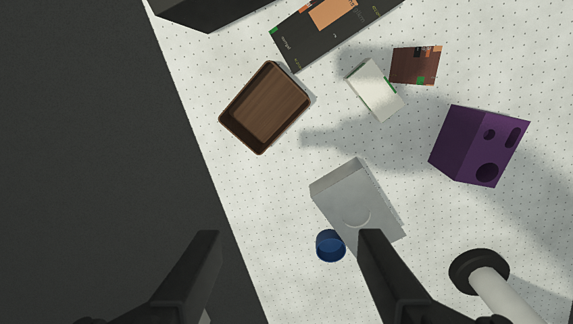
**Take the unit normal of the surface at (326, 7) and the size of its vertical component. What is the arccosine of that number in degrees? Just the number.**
24

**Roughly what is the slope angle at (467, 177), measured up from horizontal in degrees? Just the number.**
0

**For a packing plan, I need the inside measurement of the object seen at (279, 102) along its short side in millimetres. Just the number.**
67

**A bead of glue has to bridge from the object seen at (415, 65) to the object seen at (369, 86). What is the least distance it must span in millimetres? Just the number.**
5

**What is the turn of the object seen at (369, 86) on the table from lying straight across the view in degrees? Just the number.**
48

